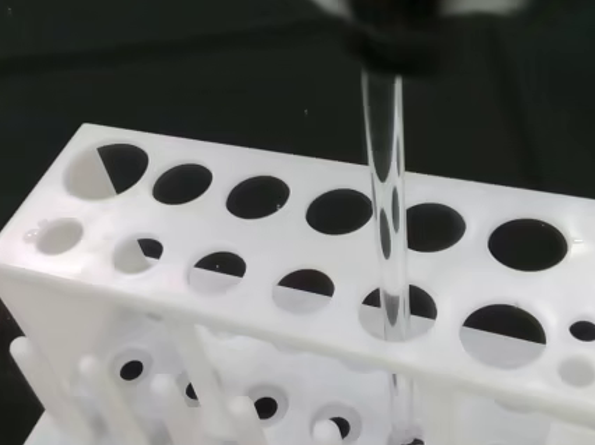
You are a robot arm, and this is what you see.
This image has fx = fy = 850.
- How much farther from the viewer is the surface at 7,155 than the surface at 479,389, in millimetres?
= 230
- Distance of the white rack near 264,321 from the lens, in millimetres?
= 244
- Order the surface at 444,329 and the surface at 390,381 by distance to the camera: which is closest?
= surface at 444,329
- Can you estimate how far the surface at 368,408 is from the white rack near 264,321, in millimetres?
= 94
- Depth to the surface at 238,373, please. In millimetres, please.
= 337
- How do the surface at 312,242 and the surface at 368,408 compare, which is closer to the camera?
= surface at 312,242
